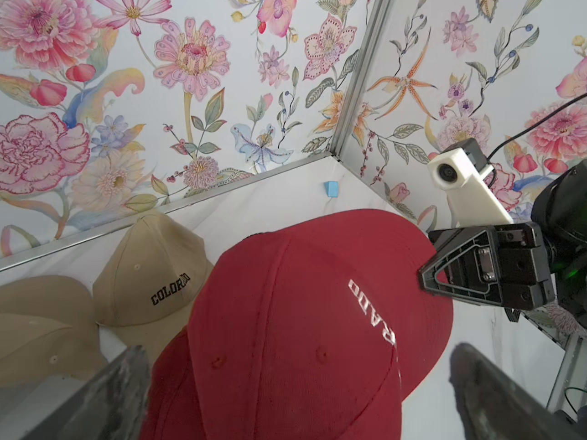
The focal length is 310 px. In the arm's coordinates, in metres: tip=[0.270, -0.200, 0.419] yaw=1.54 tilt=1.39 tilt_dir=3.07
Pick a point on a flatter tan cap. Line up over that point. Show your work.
Flatter tan cap: pixel (9, 339)
Going straight down, the gripper lands at: (270, 435)
Error right in the picture ≈ -0.268 m
Error up in the picture ≈ 0.130 m
Picture right, in the arm's axes = (cos(yaw), sin(yaw)) = (cos(1.54), sin(1.54)) = (0.031, 1.000)
Picture up, in the arm's axes = (-sin(yaw), cos(yaw)) = (-1.000, 0.031)
Move = error right · picture right + error up · picture up = -0.268 · (0.031, 1.000) + 0.130 · (-1.000, 0.031) = (-0.138, -0.264) m
Target = tip + move = (0.270, -0.200) + (-0.138, -0.264) = (0.132, -0.464) m
Length of the move = √((-0.138)² + (-0.264)²) = 0.298 m
Lined up already (within 0.02 m)? 0.298 ≥ 0.02, so no
